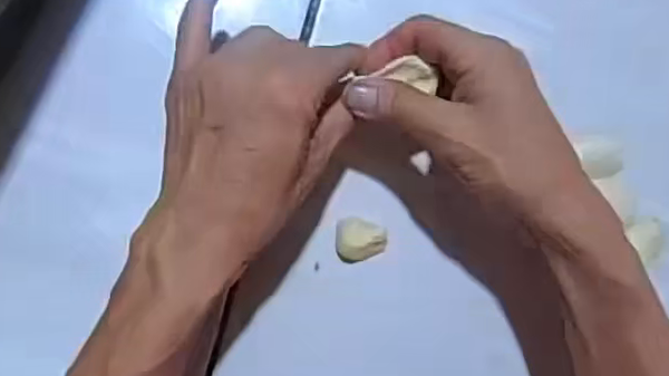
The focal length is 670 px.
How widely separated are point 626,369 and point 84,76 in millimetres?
343

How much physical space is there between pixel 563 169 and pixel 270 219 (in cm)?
14.5

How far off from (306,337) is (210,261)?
173mm

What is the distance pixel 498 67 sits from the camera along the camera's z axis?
32.7 centimetres

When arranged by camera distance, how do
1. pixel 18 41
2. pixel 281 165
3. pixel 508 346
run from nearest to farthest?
1. pixel 281 165
2. pixel 18 41
3. pixel 508 346

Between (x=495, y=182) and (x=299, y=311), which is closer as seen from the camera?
(x=495, y=182)

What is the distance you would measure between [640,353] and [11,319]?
1.159ft

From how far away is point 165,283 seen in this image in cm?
30.7

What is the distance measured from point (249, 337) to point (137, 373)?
15.8cm

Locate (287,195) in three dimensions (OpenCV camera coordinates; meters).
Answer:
(-0.022, 0.004, 0.318)

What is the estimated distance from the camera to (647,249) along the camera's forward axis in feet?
1.400

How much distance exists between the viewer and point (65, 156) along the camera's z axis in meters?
0.409

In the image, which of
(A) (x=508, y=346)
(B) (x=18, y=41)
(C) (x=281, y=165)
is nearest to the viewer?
(C) (x=281, y=165)

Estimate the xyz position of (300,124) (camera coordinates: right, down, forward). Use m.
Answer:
(-0.015, -0.028, 0.305)

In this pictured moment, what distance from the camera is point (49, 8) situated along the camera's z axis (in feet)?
1.279

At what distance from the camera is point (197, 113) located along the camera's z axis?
0.310m

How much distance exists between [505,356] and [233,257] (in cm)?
22.0

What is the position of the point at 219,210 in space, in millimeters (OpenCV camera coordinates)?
(-53, 11, 308)

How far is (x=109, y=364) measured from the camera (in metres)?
0.306

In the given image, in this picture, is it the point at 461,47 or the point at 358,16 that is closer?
the point at 461,47

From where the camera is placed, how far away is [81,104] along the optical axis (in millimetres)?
410

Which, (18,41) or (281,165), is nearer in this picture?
(281,165)

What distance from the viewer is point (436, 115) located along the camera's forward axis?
13.02 inches
